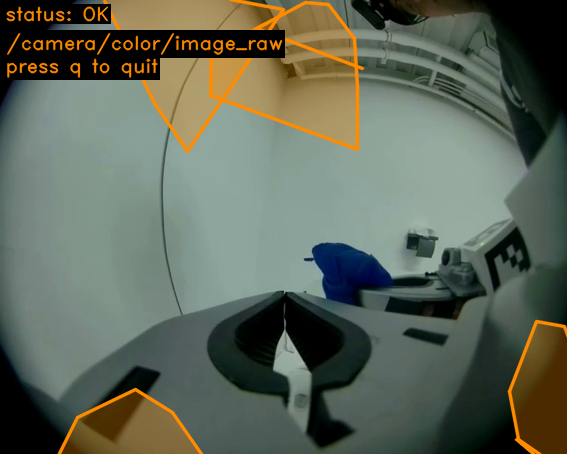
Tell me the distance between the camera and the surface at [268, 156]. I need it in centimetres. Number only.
96.1
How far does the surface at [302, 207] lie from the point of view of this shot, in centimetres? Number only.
91.1
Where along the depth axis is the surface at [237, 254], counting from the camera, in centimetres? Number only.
78.5
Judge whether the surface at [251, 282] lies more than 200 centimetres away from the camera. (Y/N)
N
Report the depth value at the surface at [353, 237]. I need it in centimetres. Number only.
79.4
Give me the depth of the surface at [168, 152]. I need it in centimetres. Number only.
33.0
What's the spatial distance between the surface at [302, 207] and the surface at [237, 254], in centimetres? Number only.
52.9
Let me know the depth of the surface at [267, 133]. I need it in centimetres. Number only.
89.2
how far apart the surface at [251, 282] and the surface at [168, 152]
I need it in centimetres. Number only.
94.6
